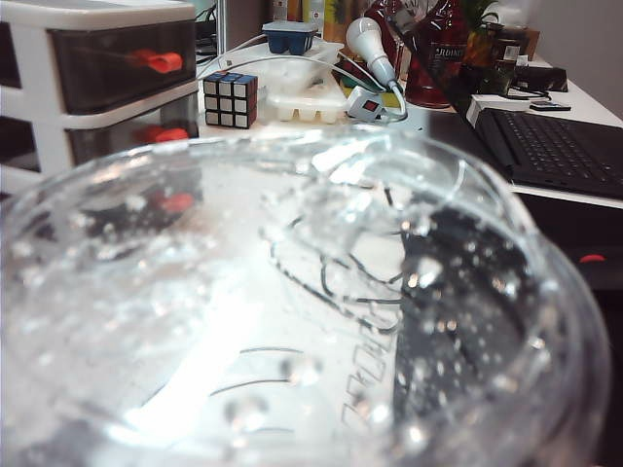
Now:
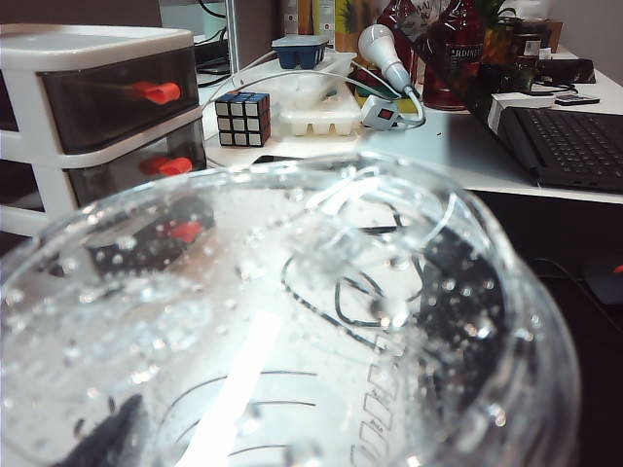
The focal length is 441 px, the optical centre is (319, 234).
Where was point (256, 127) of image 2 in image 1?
[243, 109]
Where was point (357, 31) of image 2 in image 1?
[345, 23]
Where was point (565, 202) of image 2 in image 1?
[536, 199]
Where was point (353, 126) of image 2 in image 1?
[338, 116]
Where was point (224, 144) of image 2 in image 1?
[210, 123]
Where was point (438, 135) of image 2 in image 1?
[419, 130]
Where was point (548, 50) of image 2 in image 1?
[525, 57]
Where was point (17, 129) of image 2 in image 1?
[19, 86]
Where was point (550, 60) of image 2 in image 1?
[526, 67]
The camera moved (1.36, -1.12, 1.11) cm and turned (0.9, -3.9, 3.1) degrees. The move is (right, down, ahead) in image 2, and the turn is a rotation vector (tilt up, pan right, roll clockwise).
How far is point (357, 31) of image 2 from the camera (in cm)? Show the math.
Same point in image 1: (345, 23)
Lens distortion: small
Corrected for the turn = (345, 23) rotated by (-0.9, 3.9, -3.1) degrees = (364, 28)
Disparity in x = 364 - 357 = 7 px, too small to triangulate
Depth ≈ 78.5 cm
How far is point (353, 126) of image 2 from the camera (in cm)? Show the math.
Same point in image 1: (338, 116)
Lens distortion: small
Corrected for the turn = (338, 116) rotated by (-0.9, 3.9, -3.1) degrees = (362, 121)
Disparity in x = 362 - 353 = 9 px, too small to triangulate
Depth ≈ 62.4 cm
